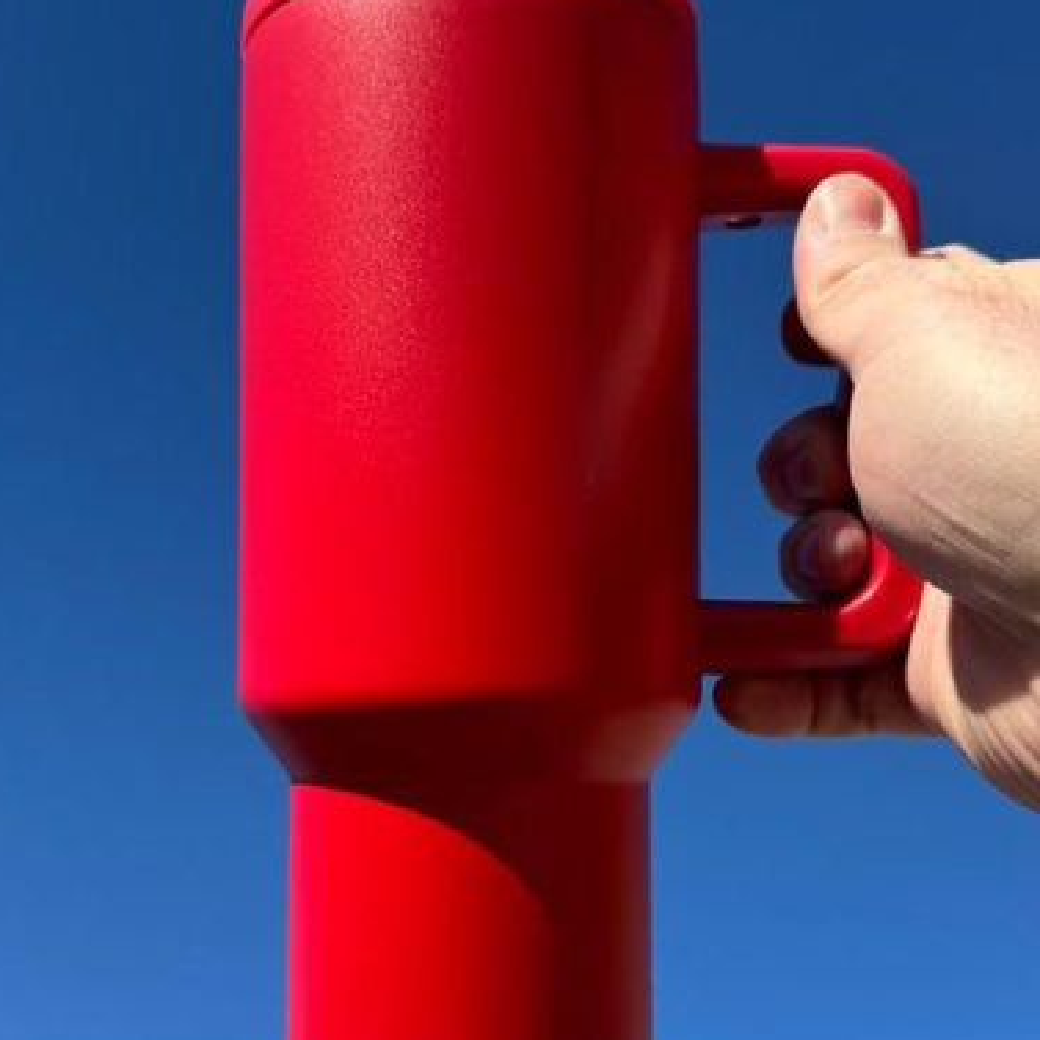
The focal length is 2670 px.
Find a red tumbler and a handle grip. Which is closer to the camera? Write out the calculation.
Red tumbler: pixel (484, 575), depth ~ 49.8 cm
Handle grip: pixel (886, 577), depth ~ 55.8 cm
Compare the depths: 49.8 < 55.8
Closer to the camera: red tumbler
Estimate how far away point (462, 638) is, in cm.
49.7
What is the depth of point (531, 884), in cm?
50.8
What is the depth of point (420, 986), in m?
0.504
